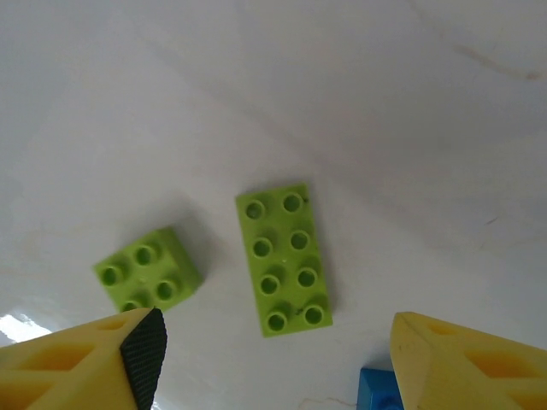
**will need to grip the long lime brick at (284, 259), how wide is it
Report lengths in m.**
Somewhere near 0.03 m.

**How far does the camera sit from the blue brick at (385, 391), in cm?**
Approximately 14 cm.

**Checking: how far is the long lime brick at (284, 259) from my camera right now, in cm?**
Around 14 cm.

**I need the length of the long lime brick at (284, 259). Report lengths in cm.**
Roughly 6 cm at its longest.

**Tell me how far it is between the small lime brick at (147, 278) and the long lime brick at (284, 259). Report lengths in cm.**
6 cm

